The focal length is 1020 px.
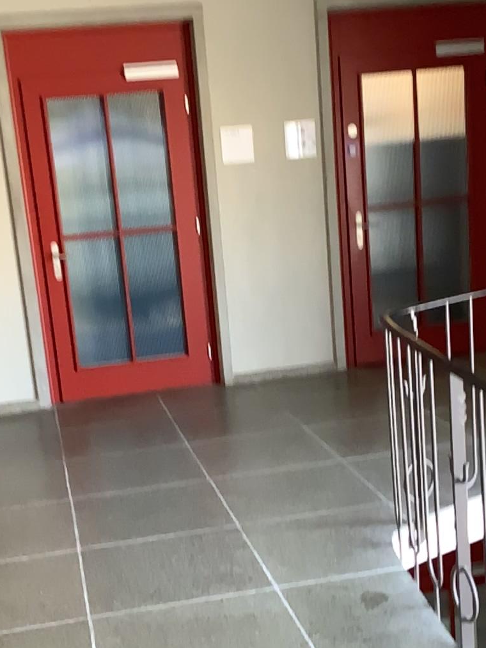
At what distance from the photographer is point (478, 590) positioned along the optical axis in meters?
3.00

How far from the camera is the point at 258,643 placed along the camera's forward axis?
3.30 m

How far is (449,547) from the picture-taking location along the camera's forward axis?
3134mm

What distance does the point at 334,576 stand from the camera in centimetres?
379

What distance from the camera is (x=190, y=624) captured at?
3.47 metres

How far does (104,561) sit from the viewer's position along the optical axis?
13.4ft
